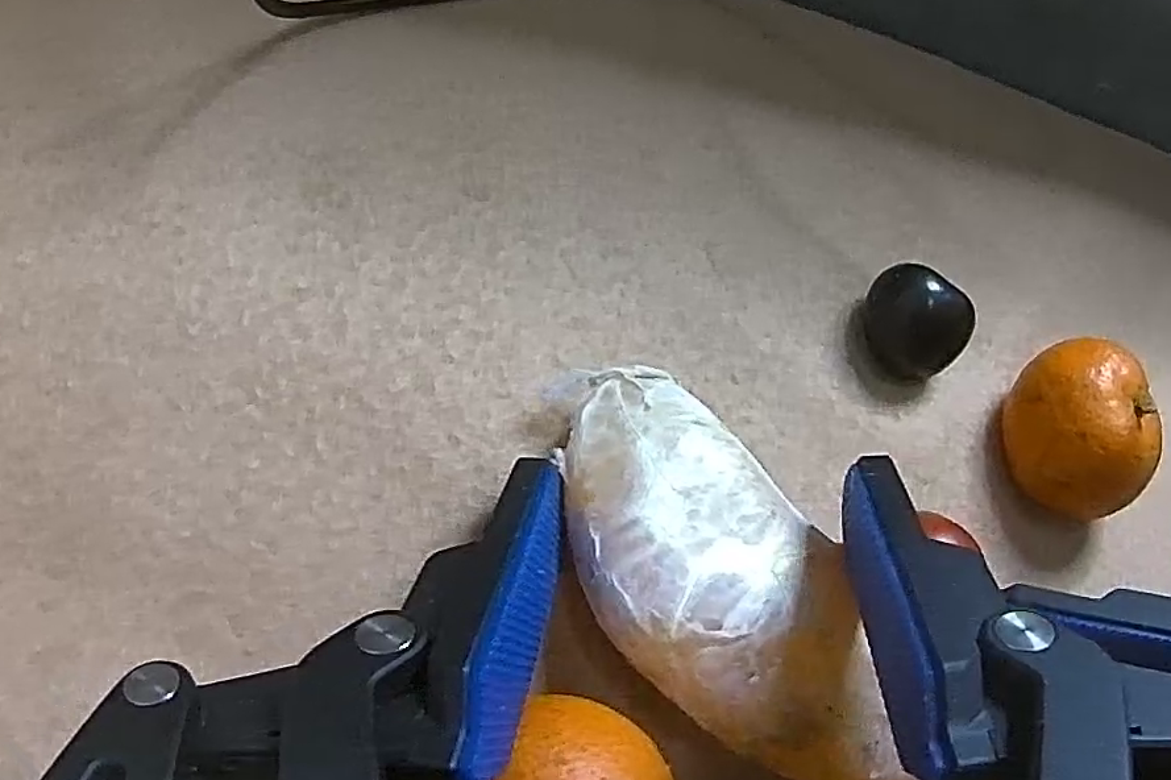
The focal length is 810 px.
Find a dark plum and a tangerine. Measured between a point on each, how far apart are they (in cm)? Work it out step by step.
Dark plum: pixel (920, 322), depth ≈ 16.4 cm
Tangerine: pixel (1084, 427), depth ≈ 15.4 cm
Gap in the image plane ≈ 4.1 cm
Depth gap = 16.4 − 15.4 = 1.0 cm
Total distance = √(gap in the image plane² + depth gap²) = √(4.1² + 1.0²) = 4.2 cm
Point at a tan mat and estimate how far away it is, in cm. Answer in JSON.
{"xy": [63, 253], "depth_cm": 10.7}
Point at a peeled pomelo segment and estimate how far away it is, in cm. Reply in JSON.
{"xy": [722, 569], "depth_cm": 10.9}
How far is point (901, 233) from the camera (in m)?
0.198
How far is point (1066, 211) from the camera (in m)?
0.242
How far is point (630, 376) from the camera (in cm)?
13.0
